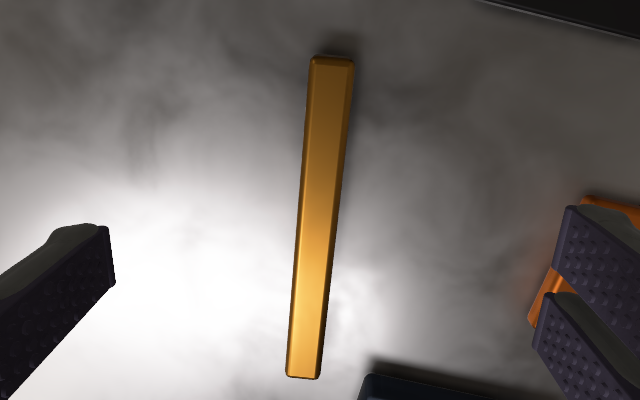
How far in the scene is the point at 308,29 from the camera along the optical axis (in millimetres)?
229

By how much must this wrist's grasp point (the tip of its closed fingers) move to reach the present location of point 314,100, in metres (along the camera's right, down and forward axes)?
(-0.005, -0.066, 0.092)

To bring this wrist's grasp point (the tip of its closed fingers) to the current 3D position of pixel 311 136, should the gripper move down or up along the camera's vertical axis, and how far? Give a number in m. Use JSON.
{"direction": "up", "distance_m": 0.050}

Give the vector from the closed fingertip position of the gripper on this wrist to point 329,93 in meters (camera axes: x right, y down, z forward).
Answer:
(0.002, -0.069, 0.091)

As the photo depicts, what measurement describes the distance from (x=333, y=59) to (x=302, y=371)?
181 mm

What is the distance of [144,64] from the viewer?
0.782 feet

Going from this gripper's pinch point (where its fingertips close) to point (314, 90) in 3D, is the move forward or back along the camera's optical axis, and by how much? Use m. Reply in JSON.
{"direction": "forward", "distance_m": 0.091}

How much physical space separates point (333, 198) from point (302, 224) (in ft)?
0.072

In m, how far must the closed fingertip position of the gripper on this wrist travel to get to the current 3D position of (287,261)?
0.149

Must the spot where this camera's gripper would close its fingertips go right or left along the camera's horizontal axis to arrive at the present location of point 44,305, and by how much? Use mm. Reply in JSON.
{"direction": "left", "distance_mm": 62}

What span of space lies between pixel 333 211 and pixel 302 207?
16 mm

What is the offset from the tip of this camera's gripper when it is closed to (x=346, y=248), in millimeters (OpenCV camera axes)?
(13, 10, 142)

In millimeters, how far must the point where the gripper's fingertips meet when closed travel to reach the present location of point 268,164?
135

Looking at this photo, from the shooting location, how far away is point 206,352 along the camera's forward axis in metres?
0.302

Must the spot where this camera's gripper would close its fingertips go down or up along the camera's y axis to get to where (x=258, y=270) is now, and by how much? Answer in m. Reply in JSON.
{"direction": "down", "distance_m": 0.024}

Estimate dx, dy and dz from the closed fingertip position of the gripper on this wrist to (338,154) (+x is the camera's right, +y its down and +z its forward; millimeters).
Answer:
(7, -41, 101)

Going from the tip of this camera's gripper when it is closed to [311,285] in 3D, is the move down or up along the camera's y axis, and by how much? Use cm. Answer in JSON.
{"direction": "down", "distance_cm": 2.9}

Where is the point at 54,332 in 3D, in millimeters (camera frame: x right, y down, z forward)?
(-60, 30, 105)

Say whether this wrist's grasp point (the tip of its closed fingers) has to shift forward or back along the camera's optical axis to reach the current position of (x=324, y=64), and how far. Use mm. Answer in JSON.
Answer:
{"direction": "forward", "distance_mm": 86}

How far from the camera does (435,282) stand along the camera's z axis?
277 millimetres
